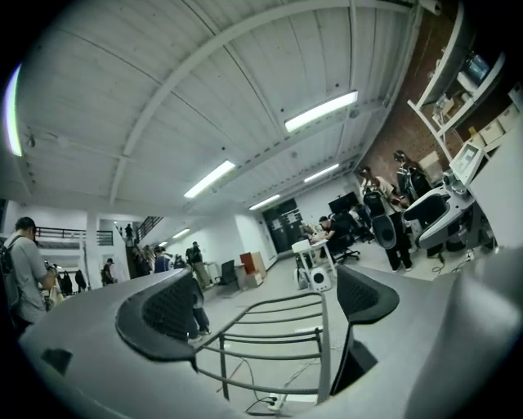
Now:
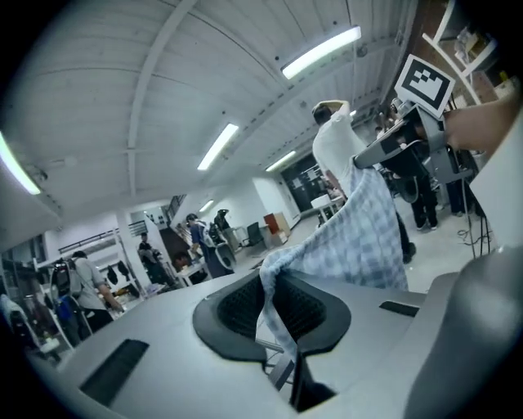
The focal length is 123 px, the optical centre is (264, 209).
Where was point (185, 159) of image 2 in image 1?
[175, 183]
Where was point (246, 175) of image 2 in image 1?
[229, 210]
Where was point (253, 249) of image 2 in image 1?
[225, 288]
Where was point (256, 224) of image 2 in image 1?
[231, 262]
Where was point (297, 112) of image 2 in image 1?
[287, 160]
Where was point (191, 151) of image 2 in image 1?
[182, 176]
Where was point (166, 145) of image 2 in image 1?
[160, 163]
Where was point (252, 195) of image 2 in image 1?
[231, 231]
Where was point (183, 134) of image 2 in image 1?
[180, 158]
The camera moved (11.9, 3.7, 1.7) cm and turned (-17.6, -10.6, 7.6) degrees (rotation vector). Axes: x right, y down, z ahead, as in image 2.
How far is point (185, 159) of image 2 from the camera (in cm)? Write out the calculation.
In image 1: (175, 183)
Lens distortion: too large to triangulate
Depth by eye ~ 229.2 cm
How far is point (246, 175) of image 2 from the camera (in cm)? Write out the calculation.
In image 1: (229, 210)
Lens distortion: small
Without the rotation = (229, 210) rotated by (17.6, 10.6, -7.6) degrees = (250, 175)
Disparity in x = 250 - 246 = 4 px, too small to triangulate
Depth by eye ~ 423.9 cm
